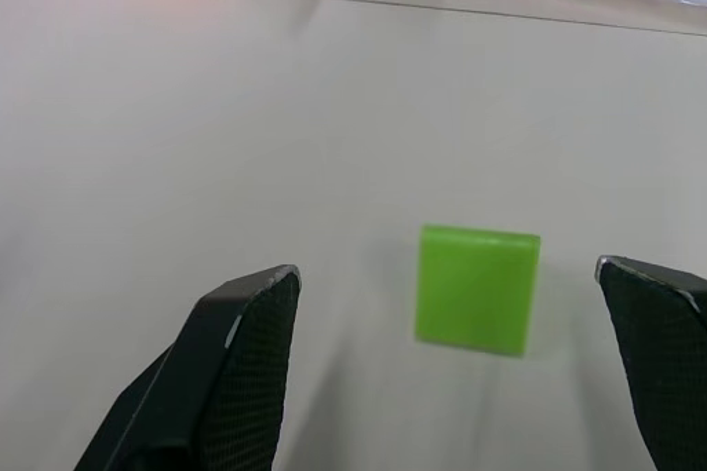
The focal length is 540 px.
Q1. I need the width of the light green block.
A. 2.8 centimeters
B. 4.1 centimeters
A1. A

Q2. What's the camera's distance to the light green block?
A. 13.4 centimeters
B. 7.2 centimeters
C. 3.8 centimeters
A2. A

